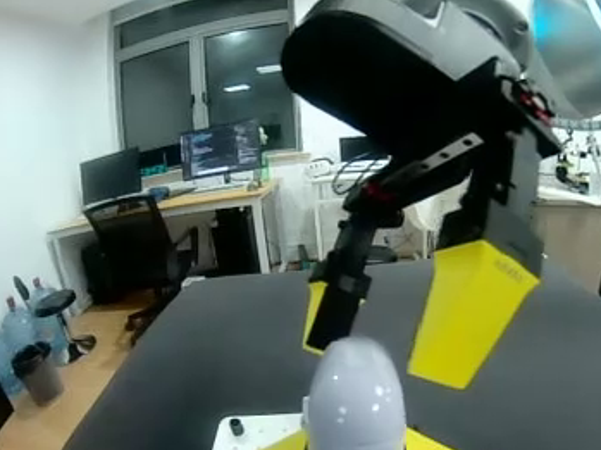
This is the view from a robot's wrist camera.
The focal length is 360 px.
Query: From the camera's point of view, is the spot at pixel (302, 87) more than 12in away? (yes/no)
Result: No.
Query: Is the spot at pixel (434, 181) nearer the camera than the spot at pixel (321, 209) is? (yes/no)
Result: Yes.
Query: Checking: how far is the spot at pixel (594, 340) from my camera right now in inches? Just the number.
Result: 12.1
Query: How far from the spot at pixel (321, 209) is the spot at pixel (195, 240) in inches? Just the number.
Result: 33.3
Query: What's nearer the camera in this picture, the spot at pixel (195, 387) or the spot at pixel (195, 240)?
Result: spot at pixel (195, 387)
Query: Estimate how far the spot at pixel (302, 87) lies from the spot at pixel (594, 340) in the physical scene. In inches, please. Just the number.
Result: 16.4
